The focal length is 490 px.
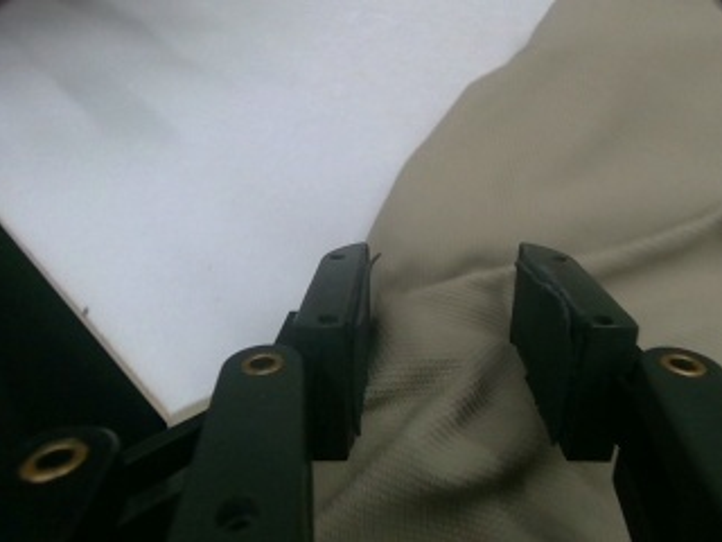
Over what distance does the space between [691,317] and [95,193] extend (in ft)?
0.510

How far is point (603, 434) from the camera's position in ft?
0.229

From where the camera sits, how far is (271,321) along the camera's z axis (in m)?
0.117

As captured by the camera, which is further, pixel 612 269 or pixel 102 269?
pixel 102 269

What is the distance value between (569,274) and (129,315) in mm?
100

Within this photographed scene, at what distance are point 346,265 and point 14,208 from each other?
110 mm

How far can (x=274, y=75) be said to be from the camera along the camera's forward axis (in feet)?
0.565

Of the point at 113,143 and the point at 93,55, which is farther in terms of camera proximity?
the point at 93,55

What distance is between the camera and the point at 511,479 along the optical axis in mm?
85

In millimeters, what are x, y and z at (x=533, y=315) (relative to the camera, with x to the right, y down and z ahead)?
(30, 8, 84)

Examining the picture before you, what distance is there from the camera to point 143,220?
13.9cm

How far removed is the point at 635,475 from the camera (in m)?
0.060

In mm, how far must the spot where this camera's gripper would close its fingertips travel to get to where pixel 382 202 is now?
33

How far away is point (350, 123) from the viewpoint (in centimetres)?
15.5

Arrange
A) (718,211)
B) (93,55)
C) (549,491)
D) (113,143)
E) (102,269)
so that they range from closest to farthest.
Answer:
(549,491) < (718,211) < (102,269) < (113,143) < (93,55)

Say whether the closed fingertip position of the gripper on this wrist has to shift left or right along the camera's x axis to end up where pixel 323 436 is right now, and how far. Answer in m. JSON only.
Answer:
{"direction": "left", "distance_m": 0.024}

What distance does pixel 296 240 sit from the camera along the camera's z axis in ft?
0.428

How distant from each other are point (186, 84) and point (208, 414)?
0.476 feet

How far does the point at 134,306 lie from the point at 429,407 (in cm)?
7.7

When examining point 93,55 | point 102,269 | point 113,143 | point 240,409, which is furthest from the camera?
point 93,55

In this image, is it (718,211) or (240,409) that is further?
(718,211)

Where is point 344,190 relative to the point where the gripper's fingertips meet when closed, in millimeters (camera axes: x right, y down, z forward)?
(-23, -29, 28)

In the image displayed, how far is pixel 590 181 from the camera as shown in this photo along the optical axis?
11.9 cm

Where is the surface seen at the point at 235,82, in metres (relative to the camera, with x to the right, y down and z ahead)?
(-0.042, -0.065, 0.172)

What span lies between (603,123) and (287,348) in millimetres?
116

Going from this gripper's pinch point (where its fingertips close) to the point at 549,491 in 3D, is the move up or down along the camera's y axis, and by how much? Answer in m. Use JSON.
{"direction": "down", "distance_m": 0.033}

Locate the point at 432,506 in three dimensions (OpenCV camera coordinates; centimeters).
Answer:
(1.2, 4.0, 8.1)
